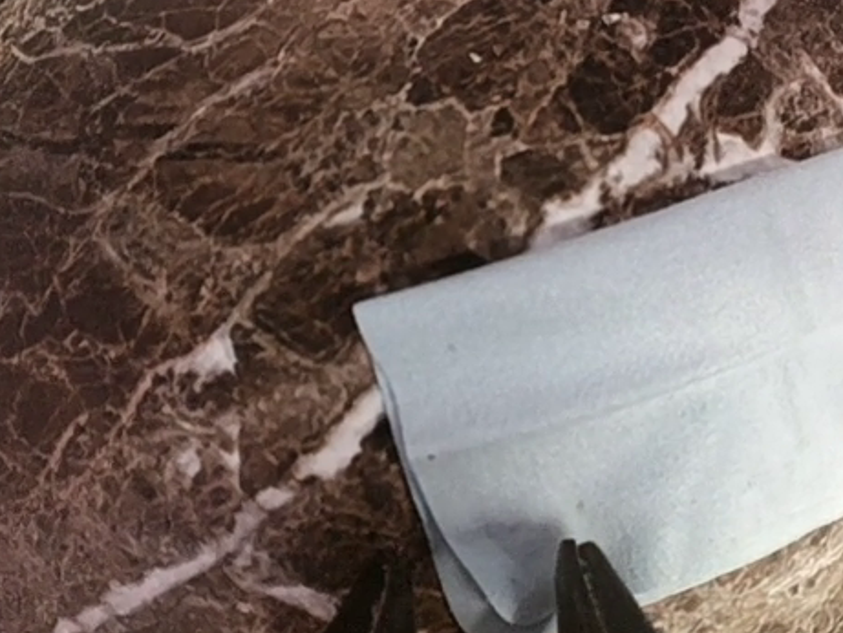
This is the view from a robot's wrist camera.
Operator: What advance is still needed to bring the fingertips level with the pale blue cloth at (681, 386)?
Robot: 1.6 centimetres from the fingertips.
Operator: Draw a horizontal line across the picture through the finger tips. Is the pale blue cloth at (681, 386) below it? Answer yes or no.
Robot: No.
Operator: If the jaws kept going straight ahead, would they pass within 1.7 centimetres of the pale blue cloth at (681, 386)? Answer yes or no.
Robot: no
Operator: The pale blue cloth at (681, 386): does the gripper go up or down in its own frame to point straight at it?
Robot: The gripper should go up.
